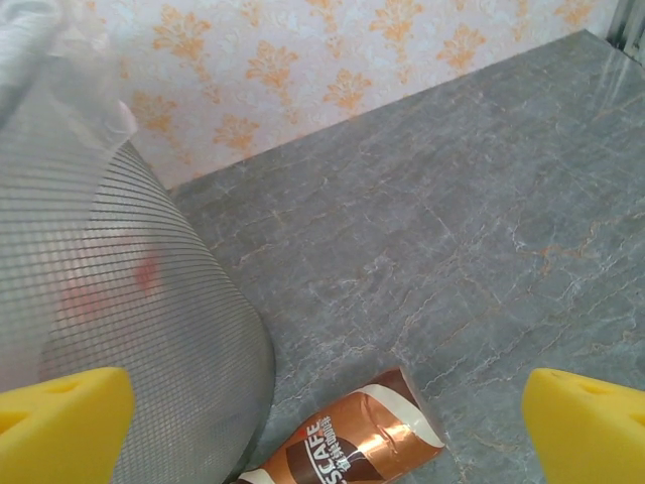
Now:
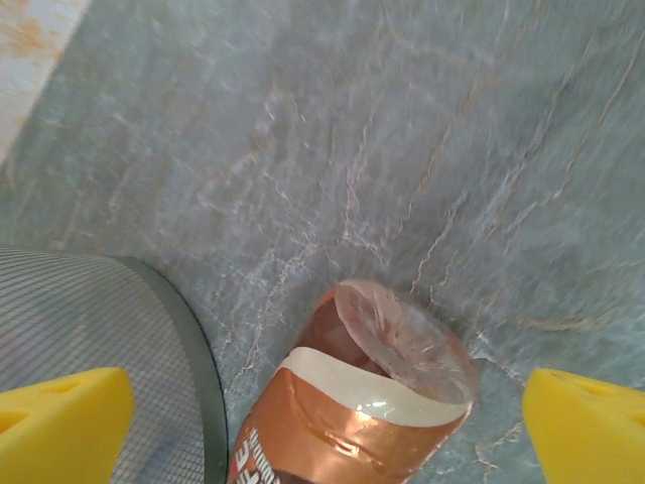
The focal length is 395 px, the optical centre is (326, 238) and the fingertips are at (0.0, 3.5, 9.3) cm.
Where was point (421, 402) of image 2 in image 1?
[430, 431]
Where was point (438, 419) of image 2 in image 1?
[433, 444]
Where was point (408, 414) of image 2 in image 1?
[423, 433]
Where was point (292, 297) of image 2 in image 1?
[345, 368]
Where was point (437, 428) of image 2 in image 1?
[431, 448]
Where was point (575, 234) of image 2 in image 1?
[511, 401]
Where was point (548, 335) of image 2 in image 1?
[481, 446]
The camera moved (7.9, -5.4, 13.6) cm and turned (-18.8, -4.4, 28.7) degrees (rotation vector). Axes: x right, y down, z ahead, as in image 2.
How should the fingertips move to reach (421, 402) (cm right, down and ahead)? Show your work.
Same point in image 1: (430, 431)
Lens distortion: small
With the camera's turn undone = (430, 431) rotated by (18.8, 4.4, -28.7) degrees = (499, 221)
Parallax in y = 221 - 402 = -181 px
Pixels from centre = 221 - 238 = -17 px
Depth = (focal length * move down - pixels from centre * move ahead) / parallax = (395 * (-5.4) - (-17) * 13.6) / (-181) = (-2133 - (-231.2)) / (-181) = -1901.8 / (-181) = 10.5 cm
Right of the camera = (x - centre x) * depth / focal length = (421 - 326) * 10.5 / 395 = 2.5 cm
Down from the camera = (y - centre y) * depth / focal length = (402 - 238) * 10.5 / 395 = 4.4 cm
Offset = (right, down, depth) - fingertips = (2.5, 4.4, 10.5) - (0.0, 3.5, 9.3) = (2.5, 0.9, 1.2) cm
Would closing now pinch that exact spot? maybe
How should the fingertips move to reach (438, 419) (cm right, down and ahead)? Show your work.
Same point in image 1: (433, 444)
Lens distortion: small
With the camera's turn undone = (433, 444) rotated by (18.8, 4.4, -28.7) degrees = (506, 230)
Parallax in y = 230 - 419 = -189 px
Pixels from centre = 230 - 238 = -8 px
Depth = (focal length * move down - pixels from centre * move ahead) / parallax = (395 * (-5.4) - (-8) * 13.6) / (-189) = (-2133 - (-108.8)) / (-189) = -2024.2 / (-189) = 10.7 cm
Right of the camera = (x - centre x) * depth / focal length = (438 - 326) * 10.7 / 395 = 3.0 cm
Down from the camera = (y - centre y) * depth / focal length = (419 - 238) * 10.7 / 395 = 4.9 cm
Offset = (right, down, depth) - fingertips = (3.0, 4.9, 10.7) - (0.0, 3.5, 9.3) = (3.0, 1.4, 1.4) cm
Would closing now pinch that exact spot? no
